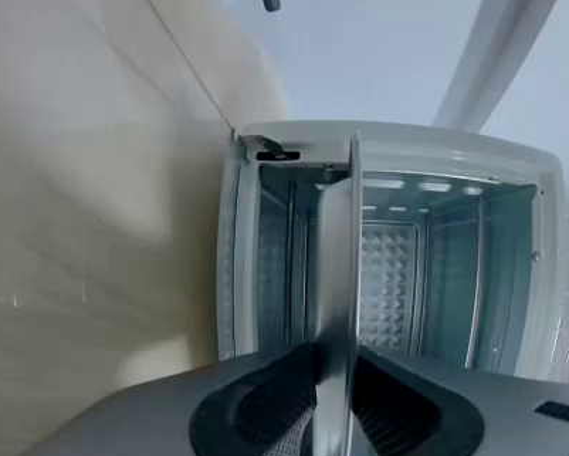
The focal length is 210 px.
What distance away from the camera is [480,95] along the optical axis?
2.128 feet

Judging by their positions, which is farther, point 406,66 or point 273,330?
point 406,66

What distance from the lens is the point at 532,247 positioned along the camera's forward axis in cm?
9.7

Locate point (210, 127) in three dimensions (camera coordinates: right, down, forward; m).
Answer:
(-0.052, -0.068, 0.141)

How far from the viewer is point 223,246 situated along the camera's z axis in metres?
0.118

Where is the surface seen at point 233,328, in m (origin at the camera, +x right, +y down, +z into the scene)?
(-0.032, 0.059, 0.122)

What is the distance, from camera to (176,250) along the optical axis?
11.7cm

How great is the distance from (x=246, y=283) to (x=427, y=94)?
116.3cm

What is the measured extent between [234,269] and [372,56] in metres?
1.016

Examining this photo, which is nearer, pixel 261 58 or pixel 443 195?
pixel 443 195

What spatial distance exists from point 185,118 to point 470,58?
113.4 centimetres

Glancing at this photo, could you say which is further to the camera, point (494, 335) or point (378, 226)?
point (378, 226)

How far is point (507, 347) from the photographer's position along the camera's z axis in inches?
4.18

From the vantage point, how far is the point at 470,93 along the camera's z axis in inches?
26.86

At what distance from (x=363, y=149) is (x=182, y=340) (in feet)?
0.517

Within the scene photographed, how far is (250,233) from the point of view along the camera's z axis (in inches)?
5.58

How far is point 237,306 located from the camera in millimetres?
128

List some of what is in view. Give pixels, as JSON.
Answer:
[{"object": "tray", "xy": [339, 286]}]
